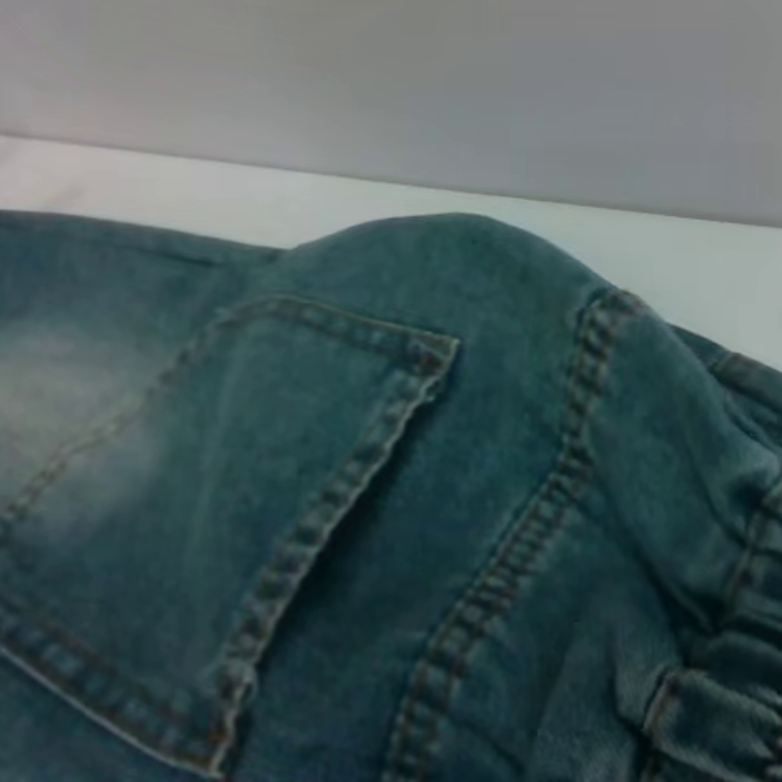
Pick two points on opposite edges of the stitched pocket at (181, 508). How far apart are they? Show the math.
Real size ≈ 12.0 cm
Endpoints: (71, 700), (300, 302)
Size in the image = √((300 − 71)² + (700 − 302)²) = 459 px
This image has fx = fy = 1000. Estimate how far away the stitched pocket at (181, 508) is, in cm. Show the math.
Distance from the camera = focal length × real size ÷ size in the image = 1000 × 12.0 ÷ 459 = 26.1 cm
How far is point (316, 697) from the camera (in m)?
0.23
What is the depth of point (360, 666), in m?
0.23
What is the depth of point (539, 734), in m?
0.22
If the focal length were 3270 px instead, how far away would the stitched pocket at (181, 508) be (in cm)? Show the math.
Distance from the camera = focal length × real size ÷ size in the image = 3270 × 12.0 ÷ 459 = 85.5 cm
